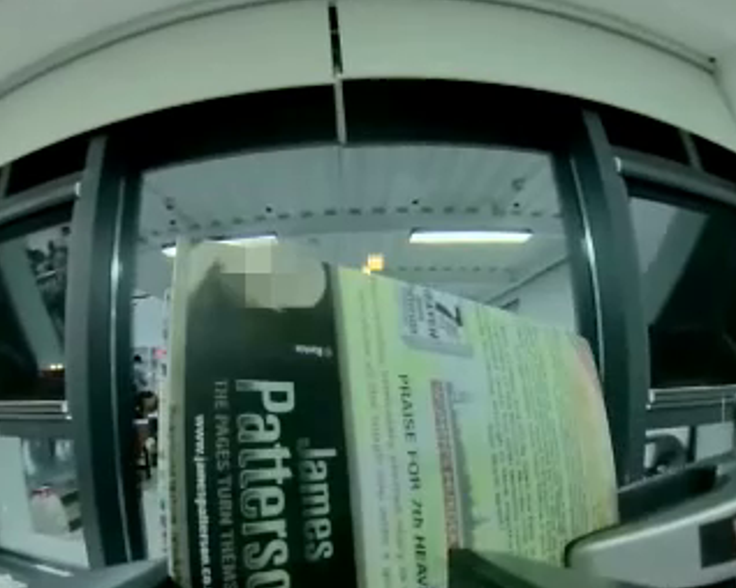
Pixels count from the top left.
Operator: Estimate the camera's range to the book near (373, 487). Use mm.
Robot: 92 millimeters, roughly.
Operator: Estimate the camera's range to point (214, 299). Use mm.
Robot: 99 millimeters, roughly.
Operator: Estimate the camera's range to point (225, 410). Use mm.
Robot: 85 millimeters, roughly.
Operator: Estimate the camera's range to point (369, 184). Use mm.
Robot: 3108 millimeters, roughly.
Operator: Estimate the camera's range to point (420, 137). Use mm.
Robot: 1337 millimeters, roughly.
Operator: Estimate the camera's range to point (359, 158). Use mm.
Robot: 2749 millimeters, roughly.
